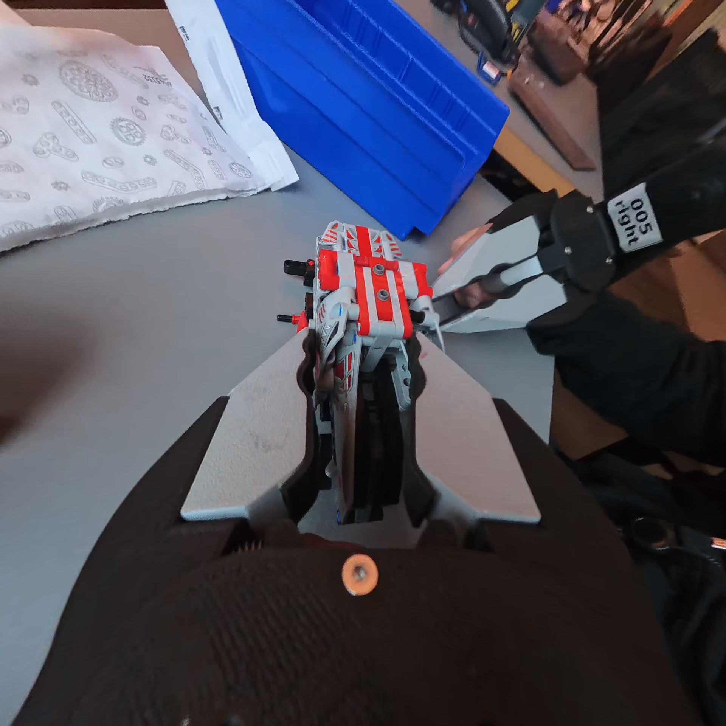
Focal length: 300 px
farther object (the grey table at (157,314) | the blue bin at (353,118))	blue bin
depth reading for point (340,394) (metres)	0.138
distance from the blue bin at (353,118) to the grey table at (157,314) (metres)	0.231
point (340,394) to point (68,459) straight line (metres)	0.131
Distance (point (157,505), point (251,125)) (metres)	0.343
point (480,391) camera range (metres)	0.095
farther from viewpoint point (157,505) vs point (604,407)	point (604,407)
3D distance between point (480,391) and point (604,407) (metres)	0.394
